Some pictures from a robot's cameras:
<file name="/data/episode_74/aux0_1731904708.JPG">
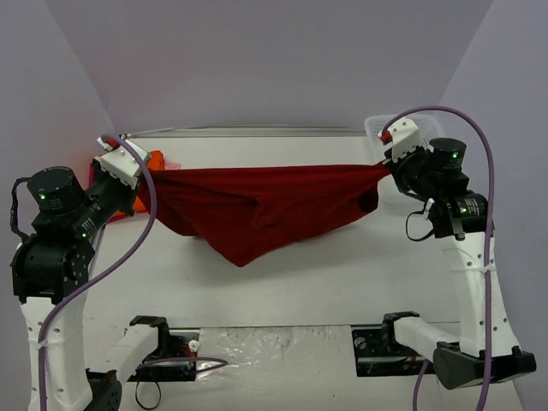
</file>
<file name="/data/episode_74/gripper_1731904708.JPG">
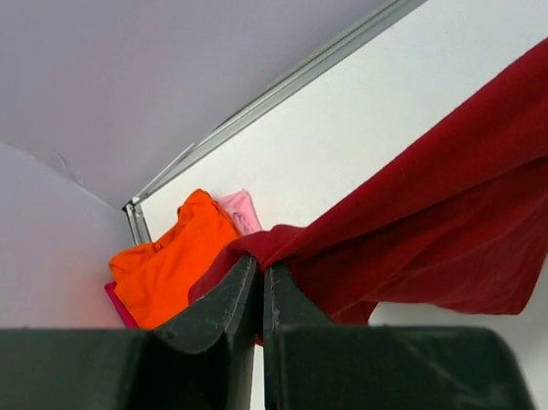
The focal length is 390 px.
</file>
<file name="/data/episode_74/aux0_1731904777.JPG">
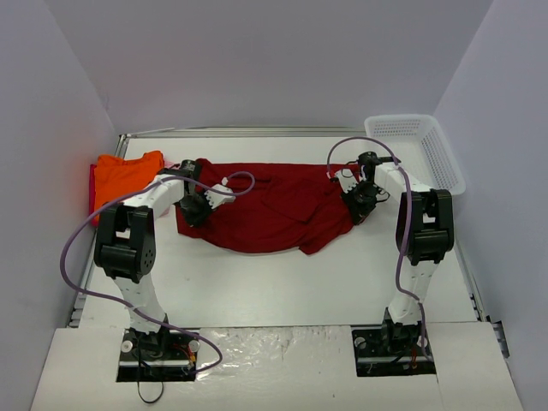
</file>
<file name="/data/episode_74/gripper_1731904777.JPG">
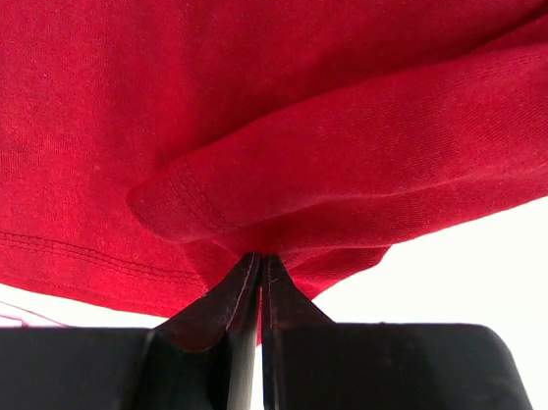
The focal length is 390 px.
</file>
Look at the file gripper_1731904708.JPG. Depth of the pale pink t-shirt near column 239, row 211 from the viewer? That's 67.6 cm.
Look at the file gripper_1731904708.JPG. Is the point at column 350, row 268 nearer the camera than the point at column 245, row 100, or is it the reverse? The point at column 350, row 268 is the nearer one.
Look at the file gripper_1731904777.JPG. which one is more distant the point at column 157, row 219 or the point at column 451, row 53 The point at column 157, row 219 lies farther out.
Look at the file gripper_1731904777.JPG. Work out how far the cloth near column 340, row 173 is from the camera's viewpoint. Its depth is about 11.9 cm.
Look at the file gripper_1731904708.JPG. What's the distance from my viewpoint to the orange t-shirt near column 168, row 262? It's roughly 61.7 cm from the lens.
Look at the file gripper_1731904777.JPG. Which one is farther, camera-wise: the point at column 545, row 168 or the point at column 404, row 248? the point at column 404, row 248
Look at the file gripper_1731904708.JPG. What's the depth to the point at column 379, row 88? Depth: 68.3 cm.
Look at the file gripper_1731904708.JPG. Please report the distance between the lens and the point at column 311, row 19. 71.1 cm or so.
